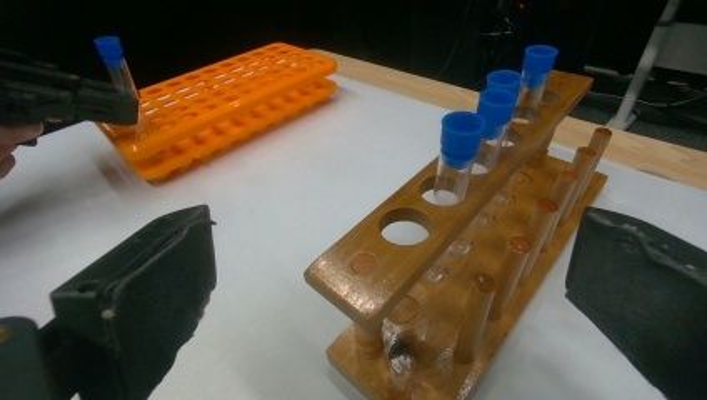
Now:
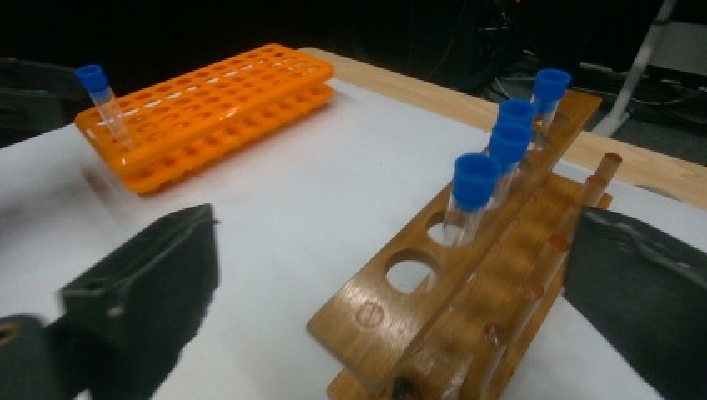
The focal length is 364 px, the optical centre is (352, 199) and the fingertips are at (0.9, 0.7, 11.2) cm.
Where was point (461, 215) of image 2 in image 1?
[450, 179]
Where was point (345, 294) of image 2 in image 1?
[341, 246]
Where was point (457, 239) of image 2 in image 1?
[448, 200]
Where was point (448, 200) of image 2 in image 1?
[437, 165]
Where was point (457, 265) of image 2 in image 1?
[448, 221]
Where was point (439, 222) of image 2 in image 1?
[431, 188]
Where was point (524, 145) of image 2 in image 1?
[510, 107]
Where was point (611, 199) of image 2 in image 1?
[606, 178]
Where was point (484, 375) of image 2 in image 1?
[476, 328]
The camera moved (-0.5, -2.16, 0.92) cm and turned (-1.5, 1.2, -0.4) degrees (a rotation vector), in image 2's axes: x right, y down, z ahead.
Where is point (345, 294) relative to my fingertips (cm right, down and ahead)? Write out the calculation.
Match in image 1: (341, 246)
Lens distortion: small
With the camera's turn undone = (341, 246) rotated by (1.5, -1.2, 0.4) degrees = (333, 236)
Disparity in y = 236 - 294 = -58 px
Pixels from centre = 236 - 199 = 37 px
Depth = (focal length * move down - pixels from centre * move ahead) / disparity = (364 * (-2.16) - 37 * 0.92) / (-58) = (-786.24 - 34.04) / (-58) = -820.28 / (-58) = 14.1 cm
Right of the camera = (x - centre x) * depth / focal length = (345 - 352) * 14.1 / 364 = -0.3 cm
Down from the camera = (y - centre y) * depth / focal length = (294 - 199) * 14.1 / 364 = 3.7 cm
From the fingertips = (right, down, depth) - fingertips = (-0.3, 3.7, 14.1) - (0.9, 0.7, 11.2) = (-1.2, 3.0, 2.9) cm
Between the fingers? no
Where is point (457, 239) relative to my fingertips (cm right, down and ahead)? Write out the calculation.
Match in image 1: (448, 200)
Lens distortion: small
With the camera's turn undone = (448, 200) rotated by (1.5, -1.2, 0.4) degrees = (440, 191)
Disparity in y = 191 - 239 = -48 px
Pixels from centre = 191 - 199 = -8 px
Depth = (focal length * move down - pixels from centre * move ahead) / disparity = (364 * (-2.16) - (-8) * 0.92) / (-48) = (-786.24 - (-7.36)) / (-48) = -778.88 / (-48) = 16.2 cm
Right of the camera = (x - centre x) * depth / focal length = (457 - 352) * 16.2 / 364 = 4.7 cm
Down from the camera = (y - centre y) * depth / focal length = (239 - 199) * 16.2 / 364 = 1.8 cm
From the fingertips = (right, down, depth) - fingertips = (4.7, 1.8, 16.2) - (0.9, 0.7, 11.2) = (3.8, 1.1, 5.0) cm
Between the fingers? no
